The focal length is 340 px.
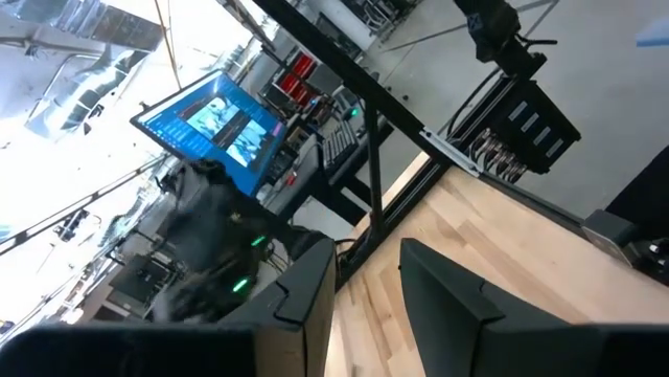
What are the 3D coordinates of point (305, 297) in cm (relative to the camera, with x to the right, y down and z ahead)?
(-0.6, 2.1, 6.7)

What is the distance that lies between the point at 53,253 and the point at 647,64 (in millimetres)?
5648

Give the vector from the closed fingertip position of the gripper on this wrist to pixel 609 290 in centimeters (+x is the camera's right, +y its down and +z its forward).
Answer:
(26.2, 8.0, 22.5)

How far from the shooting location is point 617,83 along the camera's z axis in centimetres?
161.7

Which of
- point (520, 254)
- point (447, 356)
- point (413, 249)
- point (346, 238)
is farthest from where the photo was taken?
point (346, 238)

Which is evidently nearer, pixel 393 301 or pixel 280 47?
pixel 393 301

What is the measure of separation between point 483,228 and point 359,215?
758mm

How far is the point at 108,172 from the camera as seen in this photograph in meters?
4.420

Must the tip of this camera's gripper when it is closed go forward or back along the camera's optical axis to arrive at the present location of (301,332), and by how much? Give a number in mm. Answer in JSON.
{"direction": "back", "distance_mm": 54}

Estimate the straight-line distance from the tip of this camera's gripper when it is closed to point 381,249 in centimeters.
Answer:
67.2

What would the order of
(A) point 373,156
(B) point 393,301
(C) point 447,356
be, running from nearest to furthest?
(C) point 447,356
(B) point 393,301
(A) point 373,156

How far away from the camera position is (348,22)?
5.392 m

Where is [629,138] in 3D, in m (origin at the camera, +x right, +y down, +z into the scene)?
(1.197, -0.217, 1.370)

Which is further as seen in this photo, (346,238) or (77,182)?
(77,182)

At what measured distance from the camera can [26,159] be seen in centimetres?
343.6

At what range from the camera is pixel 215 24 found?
434.7cm

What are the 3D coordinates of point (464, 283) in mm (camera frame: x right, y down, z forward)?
(28, 20, 74)

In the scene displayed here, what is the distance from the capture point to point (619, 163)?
52.49 inches

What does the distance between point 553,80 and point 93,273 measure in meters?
5.249

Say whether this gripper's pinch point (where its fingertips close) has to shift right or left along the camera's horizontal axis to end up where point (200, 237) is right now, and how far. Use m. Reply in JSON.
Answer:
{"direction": "left", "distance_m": 0.161}

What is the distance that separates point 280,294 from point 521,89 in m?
0.774

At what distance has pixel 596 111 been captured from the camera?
1608mm

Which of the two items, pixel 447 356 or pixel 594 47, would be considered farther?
pixel 594 47

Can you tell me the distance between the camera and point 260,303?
64 millimetres

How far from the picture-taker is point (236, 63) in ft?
15.131

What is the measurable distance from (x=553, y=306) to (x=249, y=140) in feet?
3.866

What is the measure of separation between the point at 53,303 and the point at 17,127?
84.06 inches
